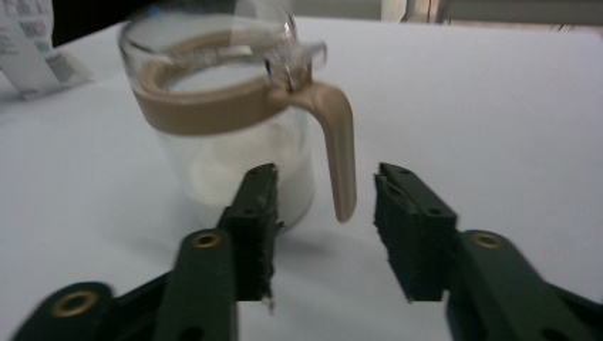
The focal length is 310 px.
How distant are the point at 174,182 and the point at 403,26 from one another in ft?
1.181

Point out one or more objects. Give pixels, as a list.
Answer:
- glass jar (219, 121)

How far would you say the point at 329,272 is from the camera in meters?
0.163

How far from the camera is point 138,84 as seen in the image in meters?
0.136

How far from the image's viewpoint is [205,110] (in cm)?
11.9

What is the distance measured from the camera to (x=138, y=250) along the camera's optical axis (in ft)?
0.604

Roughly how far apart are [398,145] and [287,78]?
5.48 inches

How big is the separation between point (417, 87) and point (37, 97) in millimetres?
419

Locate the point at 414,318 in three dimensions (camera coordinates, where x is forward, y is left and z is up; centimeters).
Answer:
(14.2, -5.2, -6.9)

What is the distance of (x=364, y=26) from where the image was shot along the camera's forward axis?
0.428 metres

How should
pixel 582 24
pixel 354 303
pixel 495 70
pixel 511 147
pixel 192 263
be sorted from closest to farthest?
pixel 192 263 → pixel 354 303 → pixel 511 147 → pixel 495 70 → pixel 582 24

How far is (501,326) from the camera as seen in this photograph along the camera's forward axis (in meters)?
0.050

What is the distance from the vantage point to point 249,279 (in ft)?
0.255

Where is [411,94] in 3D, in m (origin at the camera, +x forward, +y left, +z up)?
(0.285, -0.102, 0.070)

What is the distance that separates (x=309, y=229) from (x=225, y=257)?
12.3cm

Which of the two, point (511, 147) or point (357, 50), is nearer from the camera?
point (511, 147)

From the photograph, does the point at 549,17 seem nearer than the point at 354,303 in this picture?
No

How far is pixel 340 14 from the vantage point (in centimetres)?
167.9
